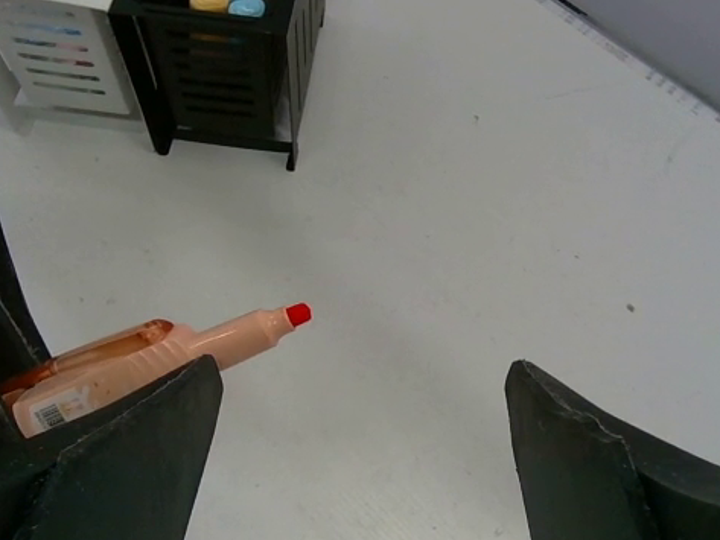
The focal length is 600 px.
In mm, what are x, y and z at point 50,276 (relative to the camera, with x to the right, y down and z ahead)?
(-215, 5, 424)

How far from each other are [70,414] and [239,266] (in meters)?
0.288

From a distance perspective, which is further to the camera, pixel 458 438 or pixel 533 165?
pixel 533 165

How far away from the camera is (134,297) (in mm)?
420

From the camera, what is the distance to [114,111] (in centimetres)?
46.8

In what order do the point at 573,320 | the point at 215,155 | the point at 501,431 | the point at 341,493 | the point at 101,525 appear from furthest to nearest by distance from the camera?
the point at 215,155 > the point at 573,320 > the point at 501,431 > the point at 341,493 > the point at 101,525

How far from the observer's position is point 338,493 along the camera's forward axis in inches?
14.26

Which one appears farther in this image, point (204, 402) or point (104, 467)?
point (204, 402)

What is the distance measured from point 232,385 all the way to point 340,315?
0.289 ft

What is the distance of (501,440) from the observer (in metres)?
0.385

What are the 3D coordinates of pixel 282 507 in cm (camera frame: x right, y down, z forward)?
(-4.7, 14.5, 35.6)

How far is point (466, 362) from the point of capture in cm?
41.0

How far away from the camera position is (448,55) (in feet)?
1.833

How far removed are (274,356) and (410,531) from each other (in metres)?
0.143

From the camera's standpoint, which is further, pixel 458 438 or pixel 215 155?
pixel 215 155

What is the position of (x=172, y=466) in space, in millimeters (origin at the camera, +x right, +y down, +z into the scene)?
(-37, 39, 117)

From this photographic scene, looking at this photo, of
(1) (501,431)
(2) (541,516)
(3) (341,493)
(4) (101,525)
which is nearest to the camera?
(4) (101,525)

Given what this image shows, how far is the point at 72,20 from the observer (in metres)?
0.390

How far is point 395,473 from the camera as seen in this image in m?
0.370

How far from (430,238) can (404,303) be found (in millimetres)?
61

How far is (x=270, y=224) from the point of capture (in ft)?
1.496

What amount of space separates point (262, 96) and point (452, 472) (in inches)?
11.29

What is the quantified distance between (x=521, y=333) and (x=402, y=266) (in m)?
0.099
